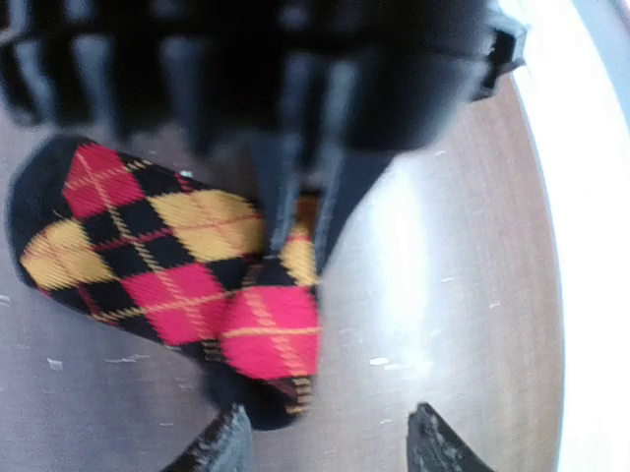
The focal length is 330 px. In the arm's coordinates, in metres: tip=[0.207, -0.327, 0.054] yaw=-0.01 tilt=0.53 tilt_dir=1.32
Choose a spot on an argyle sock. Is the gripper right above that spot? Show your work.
Argyle sock: pixel (128, 241)
Where the gripper would land: (311, 373)
Gap right in the picture ≈ -0.084 m
Gap up in the picture ≈ 0.058 m
Picture right, in the arm's axes = (cos(yaw), sin(yaw)) = (cos(-0.01), sin(-0.01)) = (1.000, -0.010)
Picture up, in the arm's axes = (-sin(yaw), cos(yaw)) = (0.010, 1.000)
Move = gap right × picture right + gap up × picture up = -0.084 × (1.000, -0.010) + 0.058 × (0.010, 1.000) = (-0.083, 0.059) m
Goal = tip + move = (0.207, -0.327) + (-0.083, 0.059) = (0.124, -0.268) m
Length of the move = √((-0.083)² + 0.059²) = 0.102 m
Lined up (within 0.02 m)? 0.102 ≥ 0.02, so no
